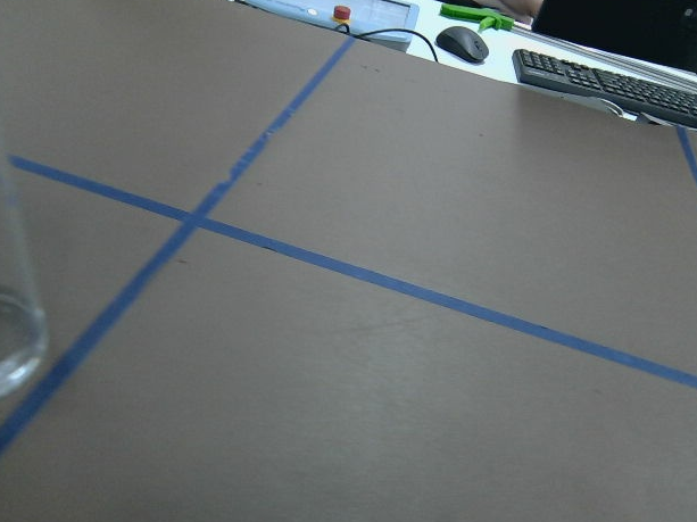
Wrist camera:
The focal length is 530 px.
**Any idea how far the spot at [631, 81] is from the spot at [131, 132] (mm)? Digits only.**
947

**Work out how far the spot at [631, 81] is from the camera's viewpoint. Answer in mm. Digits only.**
986

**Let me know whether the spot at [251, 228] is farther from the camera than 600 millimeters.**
No

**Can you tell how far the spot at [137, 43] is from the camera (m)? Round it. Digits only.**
0.51

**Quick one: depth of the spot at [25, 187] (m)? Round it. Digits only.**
0.33

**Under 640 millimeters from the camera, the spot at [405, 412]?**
Yes

